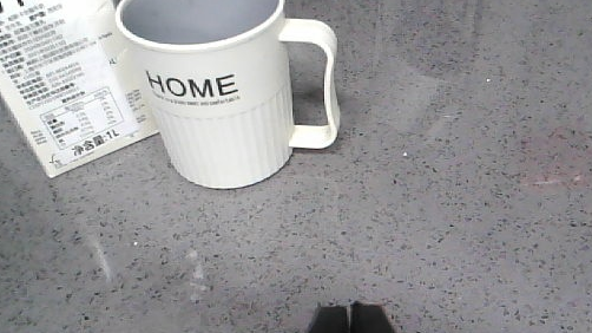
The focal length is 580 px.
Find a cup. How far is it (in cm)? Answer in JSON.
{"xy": [206, 30], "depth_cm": 34.4}
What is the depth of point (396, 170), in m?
0.345
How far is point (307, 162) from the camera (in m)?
0.351
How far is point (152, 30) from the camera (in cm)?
31.8
